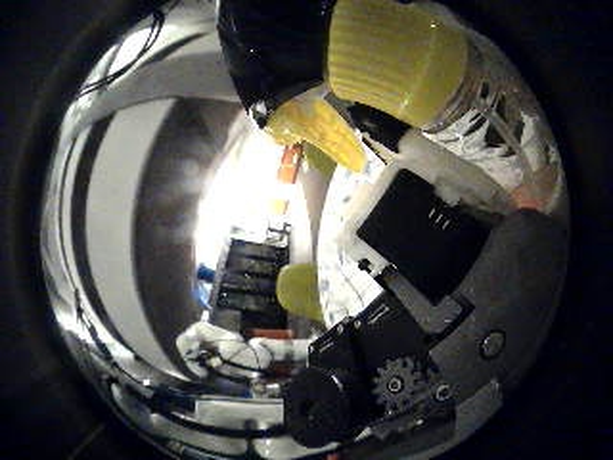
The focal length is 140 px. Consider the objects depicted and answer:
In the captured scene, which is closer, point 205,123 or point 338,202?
point 338,202

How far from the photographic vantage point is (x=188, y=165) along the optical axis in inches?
69.06

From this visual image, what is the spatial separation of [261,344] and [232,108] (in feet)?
11.512

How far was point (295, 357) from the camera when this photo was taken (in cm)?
51.8

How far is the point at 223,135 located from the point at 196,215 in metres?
1.701

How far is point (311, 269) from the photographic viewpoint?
3.770 ft

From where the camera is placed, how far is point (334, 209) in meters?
0.610

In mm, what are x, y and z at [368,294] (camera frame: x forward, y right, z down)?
(285, 138, 148)

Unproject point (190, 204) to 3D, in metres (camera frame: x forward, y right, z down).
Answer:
(2.154, -2.064, -0.405)

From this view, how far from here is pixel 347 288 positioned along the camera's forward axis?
333mm

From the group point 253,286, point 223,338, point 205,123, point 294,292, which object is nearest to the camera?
point 223,338

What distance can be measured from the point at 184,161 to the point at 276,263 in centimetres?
341.5

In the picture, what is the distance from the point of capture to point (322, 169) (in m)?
1.315

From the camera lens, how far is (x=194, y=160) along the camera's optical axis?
1.837m

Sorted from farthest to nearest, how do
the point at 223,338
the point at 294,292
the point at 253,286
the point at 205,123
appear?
the point at 253,286, the point at 205,123, the point at 294,292, the point at 223,338

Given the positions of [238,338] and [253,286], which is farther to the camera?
[253,286]

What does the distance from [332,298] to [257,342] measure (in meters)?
0.461

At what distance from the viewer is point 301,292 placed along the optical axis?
1120 millimetres

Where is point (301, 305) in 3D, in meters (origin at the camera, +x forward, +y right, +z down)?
(1.104, -0.034, 0.650)

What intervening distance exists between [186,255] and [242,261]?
1.672 meters

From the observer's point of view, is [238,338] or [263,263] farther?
[263,263]

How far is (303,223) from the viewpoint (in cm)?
364.7

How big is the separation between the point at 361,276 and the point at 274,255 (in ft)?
13.587
